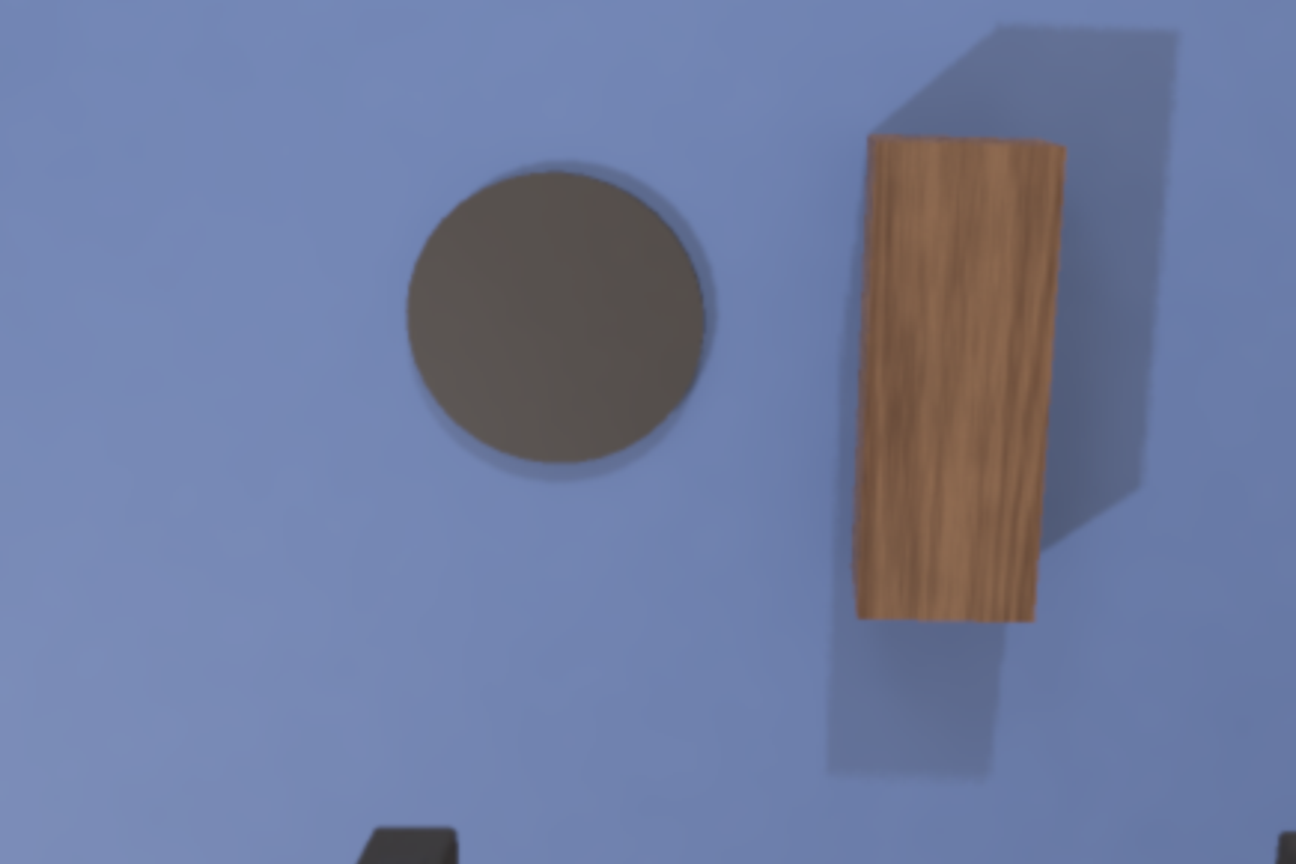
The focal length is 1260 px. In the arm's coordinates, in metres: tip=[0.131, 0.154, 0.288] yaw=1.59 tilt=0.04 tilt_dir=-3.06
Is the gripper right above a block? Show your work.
Block: pixel (954, 376)
Where the gripper would land: (829, 403)
Gap right in the picture ≈ 0.032 m
Gap up in the picture ≈ 0.017 m
Picture right, in the arm's axes = (cos(yaw), sin(yaw)) = (cos(1.59), sin(1.59)) = (-0.019, 1.000)
Picture up, in the arm's axes = (-sin(yaw), cos(yaw)) = (-1.000, -0.019)
Move = gap right * picture right + gap up * picture up = 0.032 * (-0.019, 1.000) + 0.017 * (-1.000, -0.019) = (-0.018, 0.032) m
Target = tip + move = (0.131, 0.154) + (-0.018, 0.032) = (0.113, 0.186) m
Length of the move = sqrt((-0.018)^2 + 0.032^2) = 0.037 m
Lined up (within 0.02 m)? 0.037 >= 0.02, so no
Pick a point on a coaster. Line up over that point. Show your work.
Coaster: pixel (555, 317)
Where the gripper would land: (829, 403)
Gap right in the picture ≈ -0.081 m
Gap up in the picture ≈ 0.026 m
Picture right, in the arm's axes = (cos(yaw), sin(yaw)) = (cos(1.59), sin(1.59)) = (-0.019, 1.000)
Picture up, in the arm's axes = (-sin(yaw), cos(yaw)) = (-1.000, -0.019)
Move = gap right * picture right + gap up * picture up = -0.081 * (-0.019, 1.000) + 0.026 * (-1.000, -0.019) = (-0.024, -0.081) m
Target = tip + move = (0.131, 0.154) + (-0.024, -0.081) = (0.107, 0.073) m
Length of the move = sqrt((-0.024)^2 + (-0.081)^2) = 0.084 m
Lined up already (within 0.02 m)? 0.084 >= 0.02, so no
